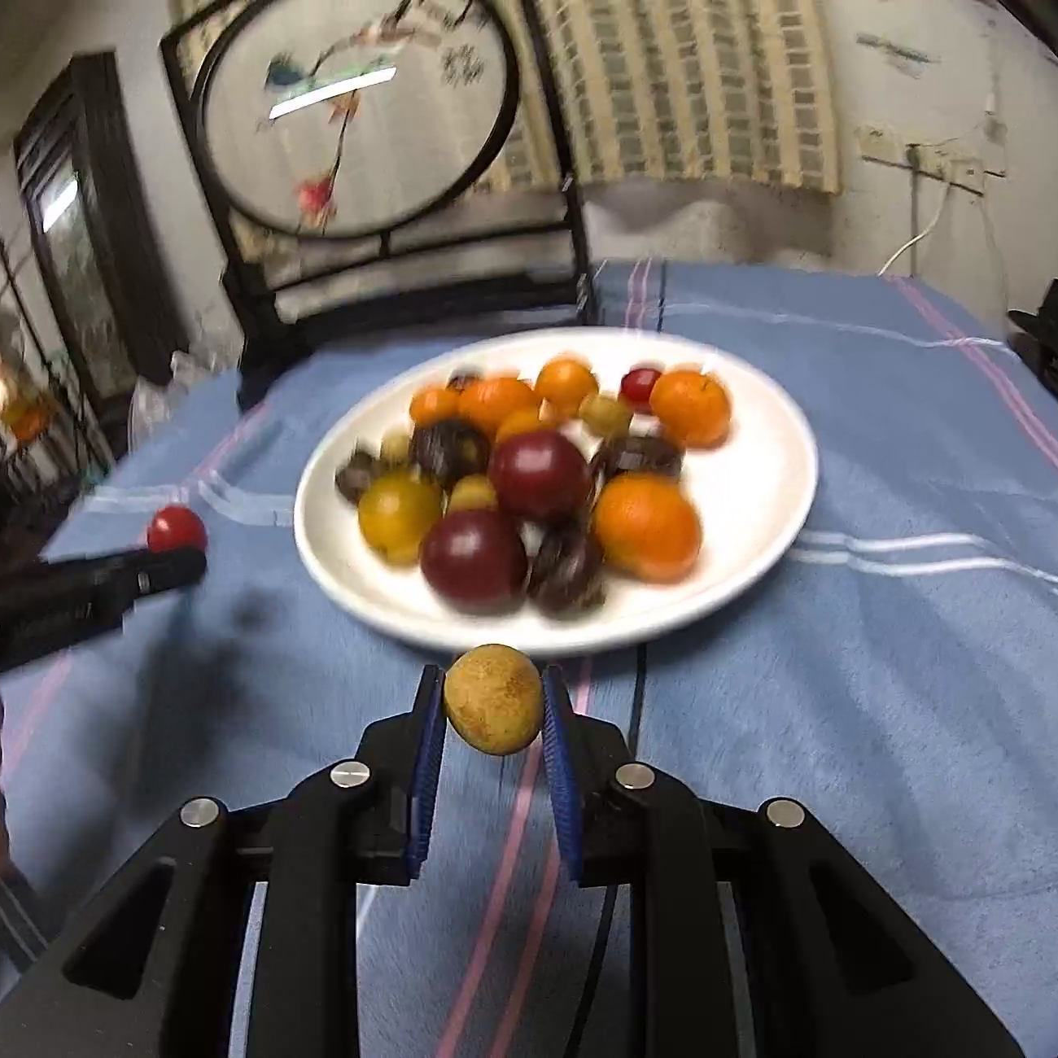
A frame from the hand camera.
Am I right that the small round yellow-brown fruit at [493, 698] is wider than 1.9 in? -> no
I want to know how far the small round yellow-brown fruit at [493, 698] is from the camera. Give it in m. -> Around 0.107 m.
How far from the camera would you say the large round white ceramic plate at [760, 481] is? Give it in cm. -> Roughly 20.6 cm from the viewpoint.
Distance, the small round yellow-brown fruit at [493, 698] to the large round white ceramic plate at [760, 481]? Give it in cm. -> ~17.1 cm
